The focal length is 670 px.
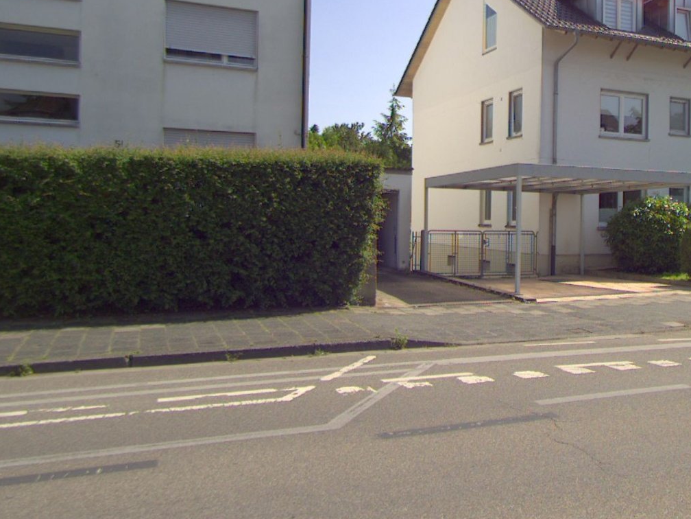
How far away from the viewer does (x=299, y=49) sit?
1716 centimetres

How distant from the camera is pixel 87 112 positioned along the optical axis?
52.6 ft

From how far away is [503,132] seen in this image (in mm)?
21106

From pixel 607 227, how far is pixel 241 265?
12102 mm

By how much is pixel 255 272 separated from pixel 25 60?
8445mm

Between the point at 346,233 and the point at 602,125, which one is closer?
the point at 346,233

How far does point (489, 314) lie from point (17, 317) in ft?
20.7

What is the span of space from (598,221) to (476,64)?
6.98 metres

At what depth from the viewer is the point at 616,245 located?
18.3 meters

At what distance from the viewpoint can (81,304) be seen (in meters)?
10.1

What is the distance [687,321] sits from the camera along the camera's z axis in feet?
32.2

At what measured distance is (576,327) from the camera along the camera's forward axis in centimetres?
929

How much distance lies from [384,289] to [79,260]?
5.08 m

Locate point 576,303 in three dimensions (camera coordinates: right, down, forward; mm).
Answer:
(4047, 745, 11404)

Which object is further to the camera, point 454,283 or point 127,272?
point 454,283

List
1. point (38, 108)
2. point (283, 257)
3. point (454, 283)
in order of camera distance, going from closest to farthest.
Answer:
point (283, 257), point (454, 283), point (38, 108)

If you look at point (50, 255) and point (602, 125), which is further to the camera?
point (602, 125)

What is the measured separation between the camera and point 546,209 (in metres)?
19.4

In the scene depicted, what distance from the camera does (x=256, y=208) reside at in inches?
415

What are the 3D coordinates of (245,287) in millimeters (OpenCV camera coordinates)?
(-1504, 409, 10869)

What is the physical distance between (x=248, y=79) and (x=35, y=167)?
8048mm

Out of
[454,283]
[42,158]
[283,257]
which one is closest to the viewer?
[42,158]

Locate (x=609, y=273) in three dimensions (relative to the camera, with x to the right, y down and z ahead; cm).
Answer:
(694, 38, 1697)
